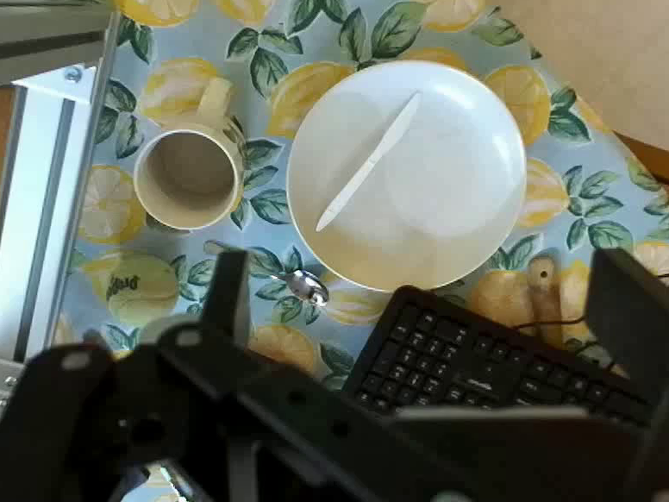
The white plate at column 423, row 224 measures 8.5 in across.
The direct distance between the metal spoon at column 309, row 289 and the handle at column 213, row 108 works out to 7.7 in.
